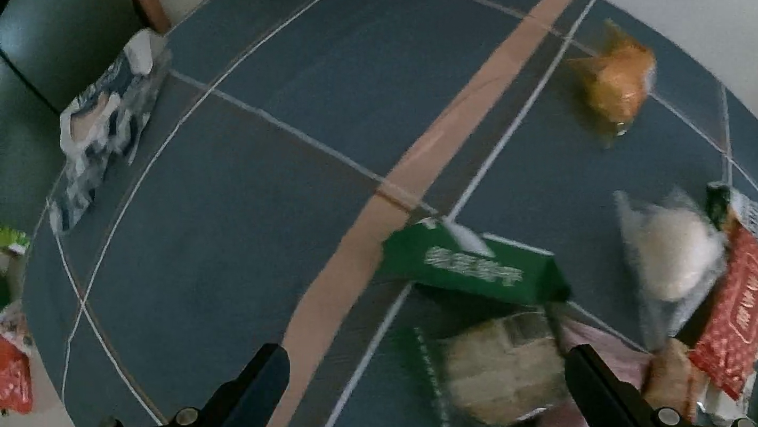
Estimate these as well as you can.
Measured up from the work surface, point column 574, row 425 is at three centimetres.
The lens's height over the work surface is seventeen centimetres.
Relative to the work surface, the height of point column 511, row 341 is two centimetres.
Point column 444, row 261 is four centimetres above the work surface.
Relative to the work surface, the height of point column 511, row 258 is four centimetres.
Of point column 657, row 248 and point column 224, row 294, point column 224, row 294 is lower.
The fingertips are three centimetres off the work surface.
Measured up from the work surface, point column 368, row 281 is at zero centimetres.
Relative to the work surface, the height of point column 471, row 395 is three centimetres.
